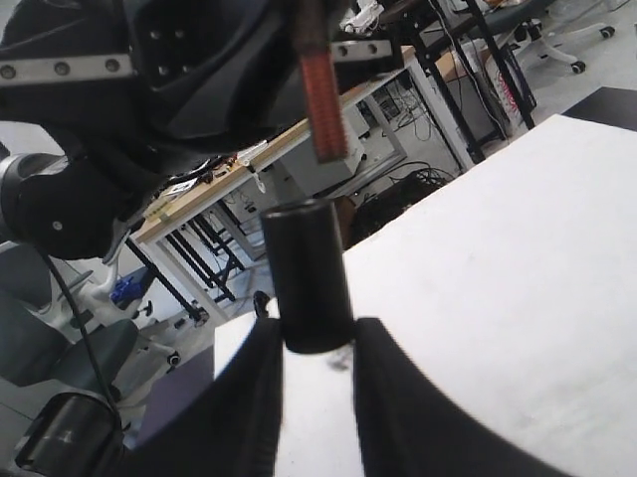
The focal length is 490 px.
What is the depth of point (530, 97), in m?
2.452
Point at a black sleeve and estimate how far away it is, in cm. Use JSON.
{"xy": [307, 270], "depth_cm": 11.1}
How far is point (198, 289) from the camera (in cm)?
188.6
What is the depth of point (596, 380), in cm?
34.4
